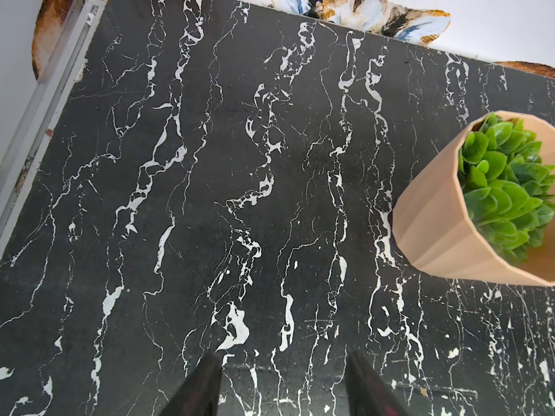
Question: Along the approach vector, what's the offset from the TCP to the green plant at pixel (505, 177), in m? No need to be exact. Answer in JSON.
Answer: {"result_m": 0.12}

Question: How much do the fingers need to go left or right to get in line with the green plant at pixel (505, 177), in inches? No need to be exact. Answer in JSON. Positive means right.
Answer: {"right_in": 6}

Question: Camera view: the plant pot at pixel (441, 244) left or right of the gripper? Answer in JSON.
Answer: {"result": "right"}

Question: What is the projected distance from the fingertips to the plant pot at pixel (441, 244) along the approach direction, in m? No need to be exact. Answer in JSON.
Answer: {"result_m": 0.12}

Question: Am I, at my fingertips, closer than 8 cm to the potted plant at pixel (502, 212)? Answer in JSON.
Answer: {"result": false}

